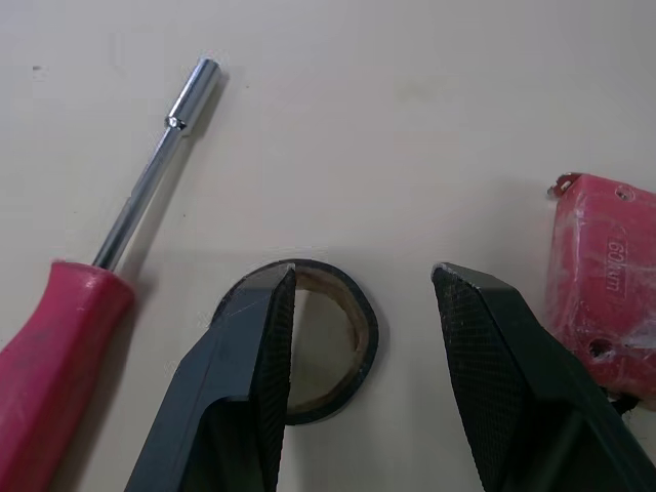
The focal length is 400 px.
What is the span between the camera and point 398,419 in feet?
0.32

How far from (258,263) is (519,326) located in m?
0.08

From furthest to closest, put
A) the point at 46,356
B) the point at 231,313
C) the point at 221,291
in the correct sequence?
the point at 221,291 > the point at 46,356 > the point at 231,313

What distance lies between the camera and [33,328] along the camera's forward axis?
9.8 cm

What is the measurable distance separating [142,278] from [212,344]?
6.4 centimetres

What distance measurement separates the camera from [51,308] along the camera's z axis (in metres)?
0.10

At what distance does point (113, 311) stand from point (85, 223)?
1.48 inches

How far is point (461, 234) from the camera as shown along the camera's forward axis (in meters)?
0.12

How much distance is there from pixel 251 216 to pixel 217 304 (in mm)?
30

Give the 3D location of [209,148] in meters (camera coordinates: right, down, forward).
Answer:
(-0.042, -0.034, 0.140)

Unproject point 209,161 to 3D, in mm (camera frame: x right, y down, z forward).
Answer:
(-41, -29, 138)

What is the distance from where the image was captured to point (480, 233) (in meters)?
0.12

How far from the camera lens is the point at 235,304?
0.07m

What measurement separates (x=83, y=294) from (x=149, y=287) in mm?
18

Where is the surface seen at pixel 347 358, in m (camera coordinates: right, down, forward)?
(0.005, 0.030, 0.108)

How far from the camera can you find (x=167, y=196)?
0.13m

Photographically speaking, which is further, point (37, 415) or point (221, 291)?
point (221, 291)

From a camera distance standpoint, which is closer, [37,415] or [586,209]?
[37,415]

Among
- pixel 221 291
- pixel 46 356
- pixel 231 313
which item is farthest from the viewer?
pixel 221 291

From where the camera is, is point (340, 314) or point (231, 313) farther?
point (340, 314)

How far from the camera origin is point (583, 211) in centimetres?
11.3

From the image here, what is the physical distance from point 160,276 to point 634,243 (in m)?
0.13

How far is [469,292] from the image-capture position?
0.251 feet
